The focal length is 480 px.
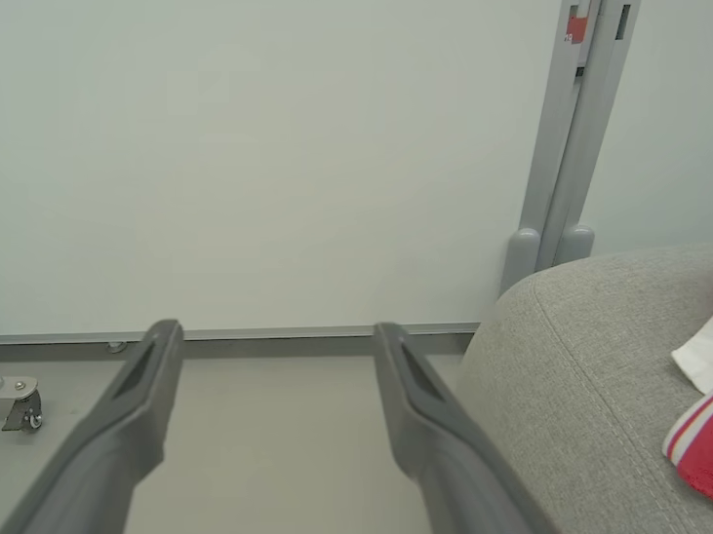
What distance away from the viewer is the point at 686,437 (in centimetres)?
24.6

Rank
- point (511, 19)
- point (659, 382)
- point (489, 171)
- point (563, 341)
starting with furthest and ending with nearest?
point (489, 171) > point (511, 19) > point (563, 341) > point (659, 382)

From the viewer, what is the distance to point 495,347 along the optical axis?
39.4 cm

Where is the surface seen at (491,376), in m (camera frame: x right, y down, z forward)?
(0.100, 0.084, 0.385)

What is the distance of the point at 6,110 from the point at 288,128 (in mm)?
344

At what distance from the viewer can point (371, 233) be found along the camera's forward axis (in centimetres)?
64.4

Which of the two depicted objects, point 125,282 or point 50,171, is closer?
point 50,171

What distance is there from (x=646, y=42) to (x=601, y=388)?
0.432 meters

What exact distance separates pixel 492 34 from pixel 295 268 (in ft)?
1.149

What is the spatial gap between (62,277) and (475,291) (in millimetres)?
590

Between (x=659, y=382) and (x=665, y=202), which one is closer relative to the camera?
(x=659, y=382)

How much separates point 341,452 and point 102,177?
46.8 cm

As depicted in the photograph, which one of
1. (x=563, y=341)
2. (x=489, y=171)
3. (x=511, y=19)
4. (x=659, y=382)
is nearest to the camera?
(x=659, y=382)

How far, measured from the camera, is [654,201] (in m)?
0.654

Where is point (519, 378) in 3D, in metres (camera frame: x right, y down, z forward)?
(0.110, 0.077, 0.351)

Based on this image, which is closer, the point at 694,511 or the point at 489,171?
the point at 694,511

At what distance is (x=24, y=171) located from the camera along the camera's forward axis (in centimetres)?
54.8

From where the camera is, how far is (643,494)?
0.249m

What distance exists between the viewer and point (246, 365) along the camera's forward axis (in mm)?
734

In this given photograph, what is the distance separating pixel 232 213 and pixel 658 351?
0.466 metres

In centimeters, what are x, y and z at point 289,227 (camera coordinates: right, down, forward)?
(-8.9, -5.2, 62.8)

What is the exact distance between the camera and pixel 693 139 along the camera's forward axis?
61.9cm

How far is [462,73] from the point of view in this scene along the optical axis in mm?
561
